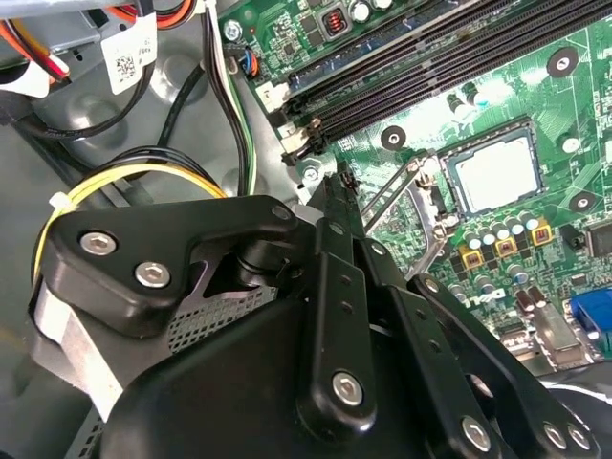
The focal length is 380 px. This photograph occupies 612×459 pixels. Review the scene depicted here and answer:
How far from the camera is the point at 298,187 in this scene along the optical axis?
20.9 centimetres

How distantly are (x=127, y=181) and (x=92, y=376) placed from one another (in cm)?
16.0

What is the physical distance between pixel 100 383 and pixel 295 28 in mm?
146

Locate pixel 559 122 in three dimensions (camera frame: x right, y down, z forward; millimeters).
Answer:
(118, -48, 173)

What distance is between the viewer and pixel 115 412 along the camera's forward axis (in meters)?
0.05

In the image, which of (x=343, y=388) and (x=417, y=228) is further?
(x=417, y=228)

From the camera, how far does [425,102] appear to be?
0.560 feet

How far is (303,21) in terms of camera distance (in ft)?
0.51

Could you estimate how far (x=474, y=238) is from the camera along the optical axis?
20.3cm

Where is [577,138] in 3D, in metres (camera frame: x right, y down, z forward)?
(0.128, -0.042, 0.176)

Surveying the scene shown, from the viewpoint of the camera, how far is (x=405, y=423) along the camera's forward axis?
7.0cm

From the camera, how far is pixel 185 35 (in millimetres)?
170

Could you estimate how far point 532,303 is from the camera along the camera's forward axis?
222 millimetres

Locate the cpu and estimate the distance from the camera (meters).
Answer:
(496,172), 0.180 meters

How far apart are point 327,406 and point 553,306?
228 millimetres

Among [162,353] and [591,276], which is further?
[591,276]

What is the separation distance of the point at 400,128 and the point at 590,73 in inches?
3.23

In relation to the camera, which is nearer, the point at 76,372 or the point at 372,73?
the point at 76,372
